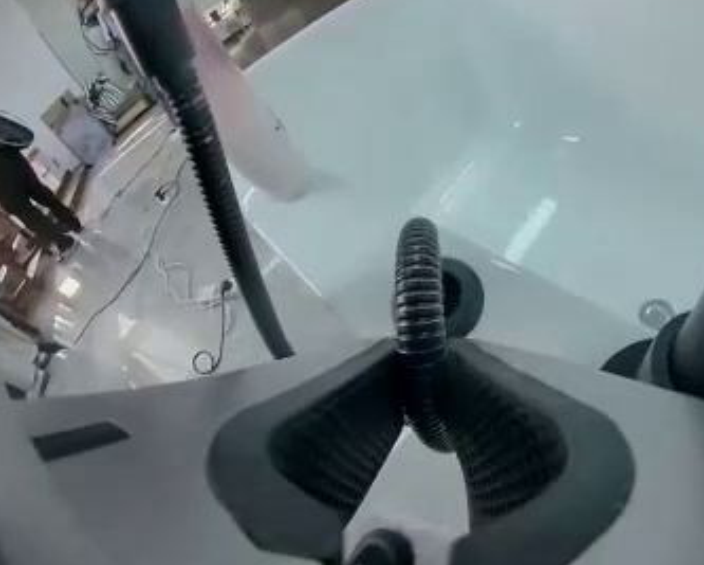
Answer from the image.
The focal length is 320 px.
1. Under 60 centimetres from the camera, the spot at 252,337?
no
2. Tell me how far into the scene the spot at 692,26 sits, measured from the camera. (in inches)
8.6 inches
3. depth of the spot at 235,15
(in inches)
157.4 inches
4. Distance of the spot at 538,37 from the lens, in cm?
47.4 centimetres
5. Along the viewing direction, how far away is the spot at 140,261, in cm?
162.9 centimetres
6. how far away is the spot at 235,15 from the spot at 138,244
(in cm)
458.2 centimetres
